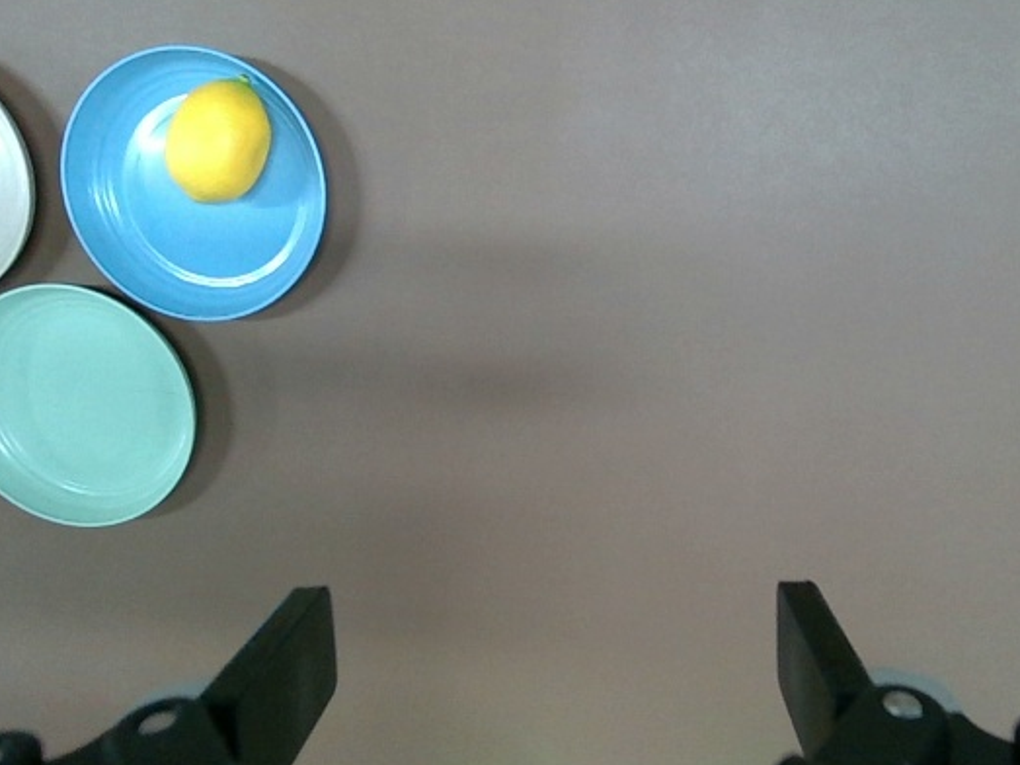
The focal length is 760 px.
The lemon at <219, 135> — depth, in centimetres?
50.6 cm

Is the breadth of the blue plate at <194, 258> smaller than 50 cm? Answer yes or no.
yes

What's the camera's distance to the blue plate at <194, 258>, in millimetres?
580 mm

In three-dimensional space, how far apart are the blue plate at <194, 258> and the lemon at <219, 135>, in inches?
4.8 in

